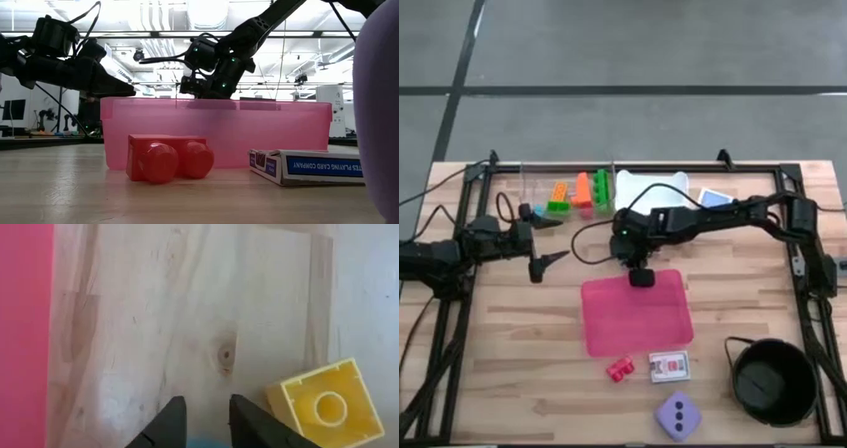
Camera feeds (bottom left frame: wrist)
The distance from the fingertips to the yellow square plastic brick located at (x=330, y=408) is 0.045 meters.
